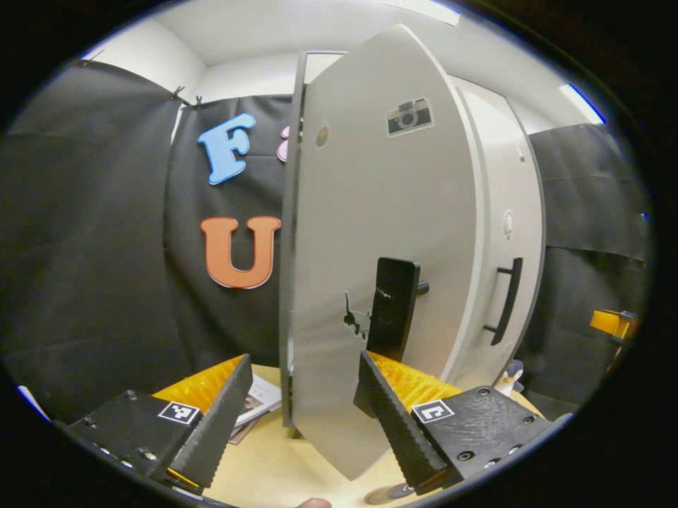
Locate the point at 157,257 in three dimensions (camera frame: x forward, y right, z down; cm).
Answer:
(65.7, -68.8, 1.0)

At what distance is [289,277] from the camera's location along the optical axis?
13.12 inches

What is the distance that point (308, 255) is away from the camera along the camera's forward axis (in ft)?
1.00

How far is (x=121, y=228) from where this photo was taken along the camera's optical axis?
48.7 centimetres

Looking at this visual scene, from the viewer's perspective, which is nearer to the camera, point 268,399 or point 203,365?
point 268,399

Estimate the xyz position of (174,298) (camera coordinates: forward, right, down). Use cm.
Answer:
(79.7, -73.2, 23.0)

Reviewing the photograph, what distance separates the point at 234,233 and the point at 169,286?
42.4 centimetres

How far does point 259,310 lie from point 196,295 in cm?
29.6

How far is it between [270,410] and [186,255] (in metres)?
0.75

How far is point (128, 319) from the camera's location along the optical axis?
1.603 feet

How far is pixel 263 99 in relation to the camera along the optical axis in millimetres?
771

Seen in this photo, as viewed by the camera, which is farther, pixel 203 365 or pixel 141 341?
pixel 203 365

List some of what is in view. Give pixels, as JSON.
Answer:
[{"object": "pale wooden table", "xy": [282, 472]}]

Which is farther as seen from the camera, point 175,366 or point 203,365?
point 203,365

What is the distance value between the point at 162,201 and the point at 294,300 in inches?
30.57

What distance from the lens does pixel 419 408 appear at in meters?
0.07

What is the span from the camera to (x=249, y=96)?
75.8cm

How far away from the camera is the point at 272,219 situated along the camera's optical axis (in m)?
0.84
